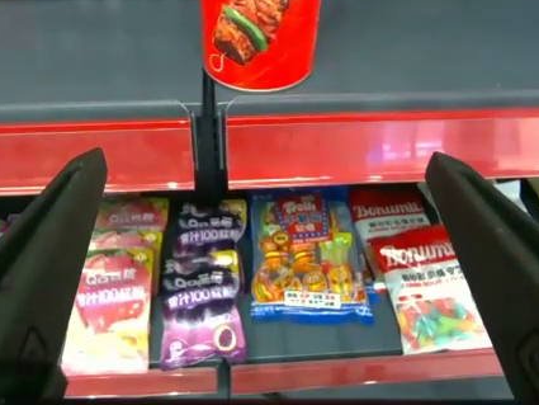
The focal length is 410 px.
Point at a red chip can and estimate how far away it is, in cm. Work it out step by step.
Location: (259, 17)
Edge pixels: (203, 19), (317, 19)
Size in pixels = 317 - 203 = 114 px
Real size ≈ 5.8 cm
Distance = focal length · real size / size in pixels = 410 · 5.8 / 114 = 20.9 cm
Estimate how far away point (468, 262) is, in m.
0.105
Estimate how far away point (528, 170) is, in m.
0.230
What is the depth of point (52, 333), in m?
0.089
